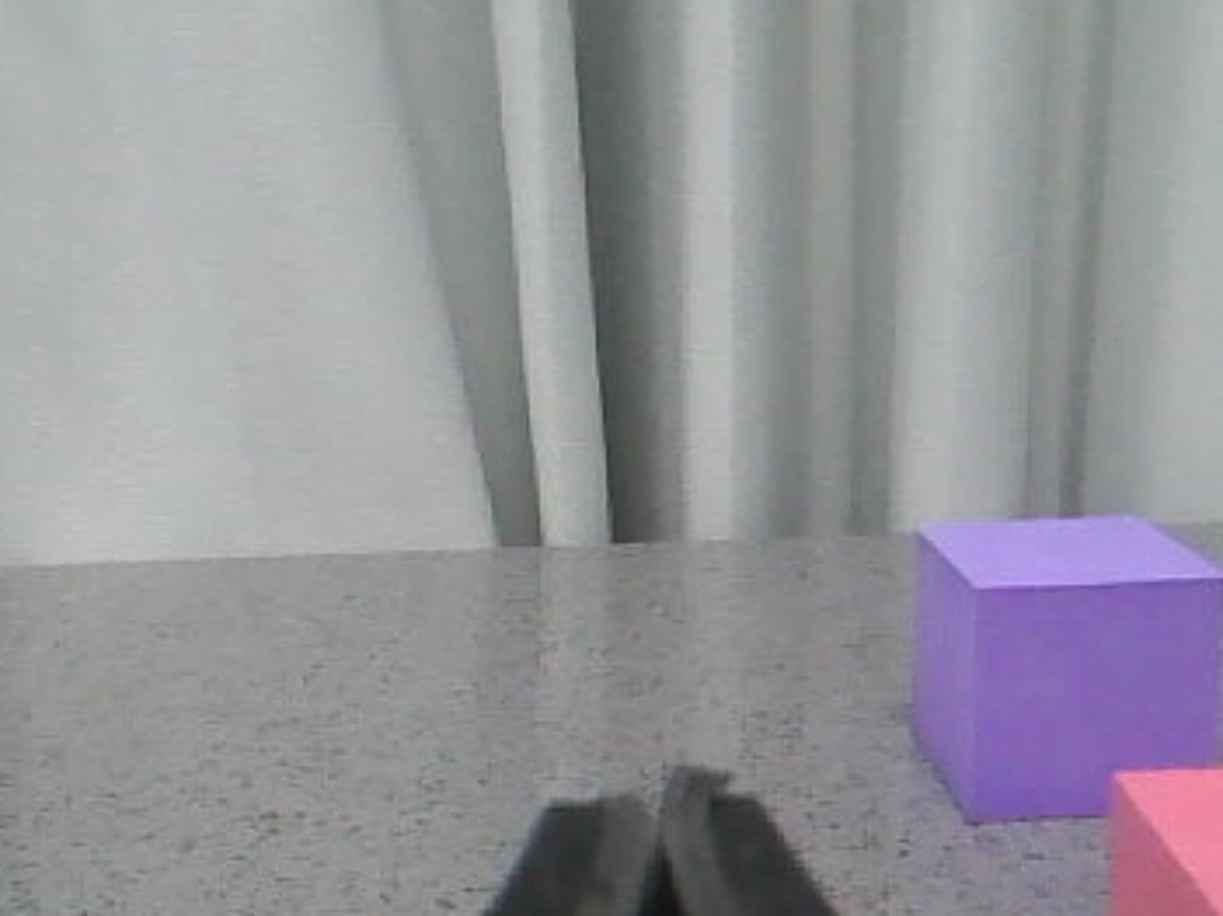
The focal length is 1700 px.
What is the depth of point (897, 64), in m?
0.66
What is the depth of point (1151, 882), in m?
0.28
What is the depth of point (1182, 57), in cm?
65.6
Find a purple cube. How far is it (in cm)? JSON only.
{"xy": [1067, 628], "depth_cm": 40.4}
